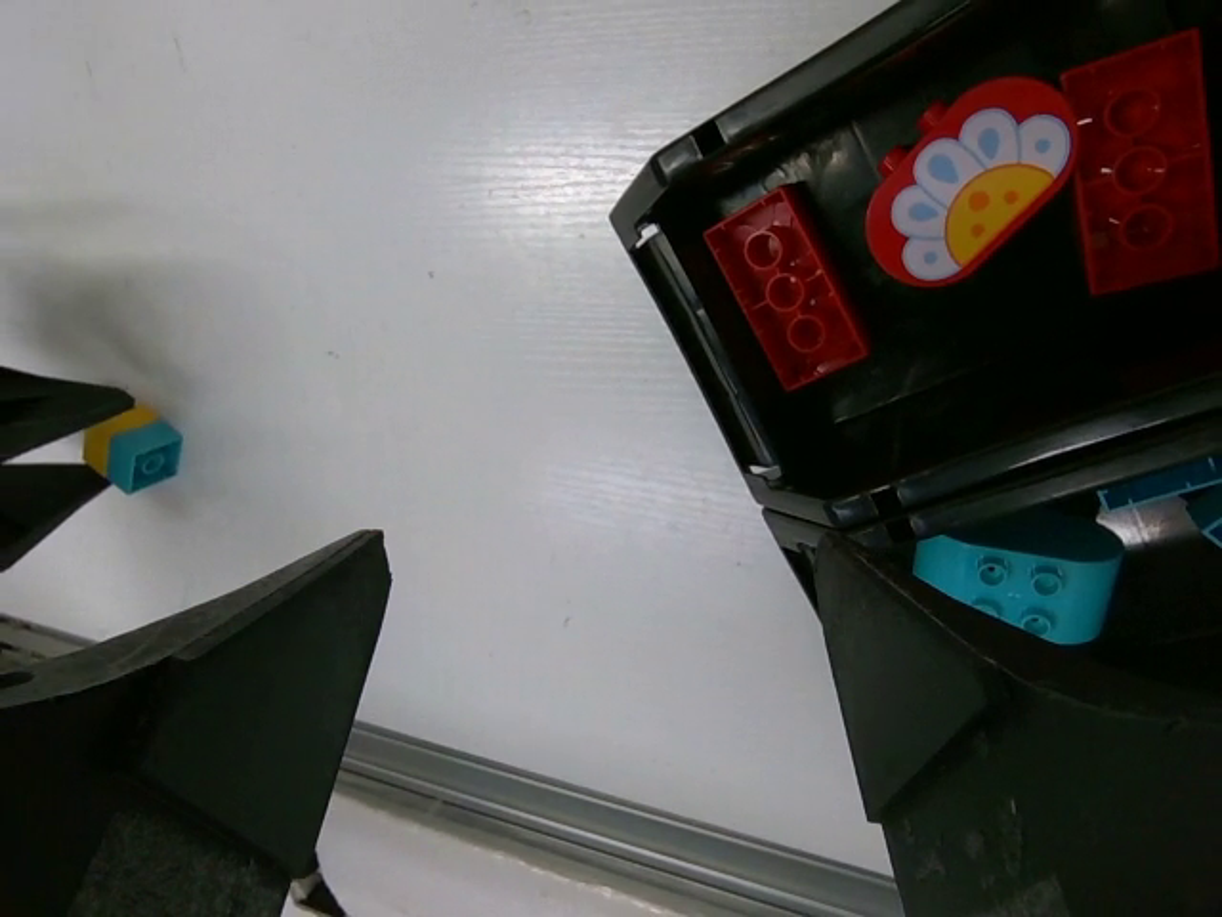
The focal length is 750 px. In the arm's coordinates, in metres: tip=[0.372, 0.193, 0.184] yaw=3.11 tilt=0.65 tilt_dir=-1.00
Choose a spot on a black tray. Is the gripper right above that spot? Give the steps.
Black tray: pixel (669, 191)
Spot straight below the gripper: (756, 396)
Gap right in the picture ≈ -0.021 m
Gap up in the picture ≈ 0.066 m
Picture right, in the arm's axes = (cos(yaw), sin(yaw)) = (cos(3.11), sin(3.11)) = (-1.000, 0.032)
Picture up, in the arm's axes = (-sin(yaw), cos(yaw)) = (-0.032, -1.000)
Move = gap right × picture right + gap up × picture up = -0.021 × (-1.000, 0.032) + 0.066 × (-0.032, -1.000) = (0.019, -0.067) m
New position = tip + move = (0.372, 0.193) + (0.019, -0.067) = (0.391, 0.126) m
Distance to move = √(0.019² + (-0.067)²) = 0.070 m
Lined up (within 0.02 m)? 0.070 ≥ 0.02, so no
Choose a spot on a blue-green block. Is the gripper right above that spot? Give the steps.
Blue-green block: pixel (1012, 575)
Spot straight below the gripper: (756, 396)
Gap right in the picture ≈ 0.088 m
Gap up in the picture ≈ -0.052 m
Picture right, in the arm's axes = (cos(yaw), sin(yaw)) = (cos(3.11), sin(3.11)) = (-1.000, 0.032)
Picture up, in the arm's axes = (-sin(yaw), cos(yaw)) = (-0.032, -1.000)
Move = gap right × picture right + gap up × picture up = 0.088 × (-1.000, 0.032) + (-0.052) × (-0.032, -1.000) = (-0.086, 0.055) m
New position = tip + move = (0.372, 0.193) + (-0.086, 0.055) = (0.286, 0.248) m
Distance to move = √((-0.086)² + 0.055²) = 0.102 m
Lined up (within 0.02 m)? 0.102 ≥ 0.02, so no
